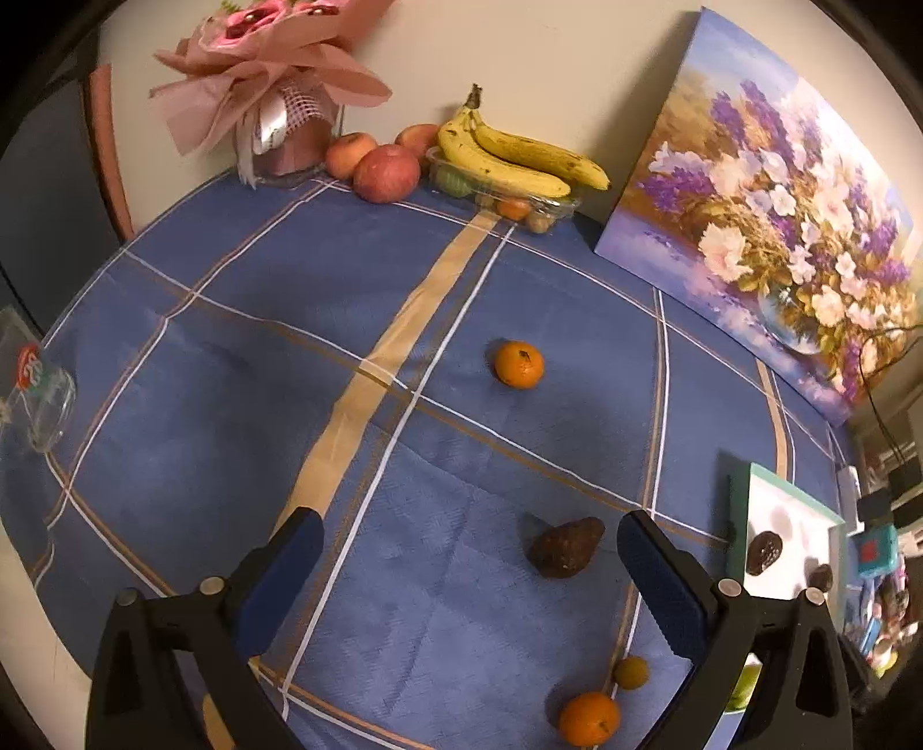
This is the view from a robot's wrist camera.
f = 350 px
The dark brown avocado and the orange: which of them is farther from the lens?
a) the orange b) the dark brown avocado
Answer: a) the orange
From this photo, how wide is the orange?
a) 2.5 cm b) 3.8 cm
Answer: b) 3.8 cm
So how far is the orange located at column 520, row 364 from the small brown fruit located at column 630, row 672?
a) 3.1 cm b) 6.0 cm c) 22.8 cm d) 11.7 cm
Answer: c) 22.8 cm
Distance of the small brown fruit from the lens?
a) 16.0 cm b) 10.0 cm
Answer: a) 16.0 cm
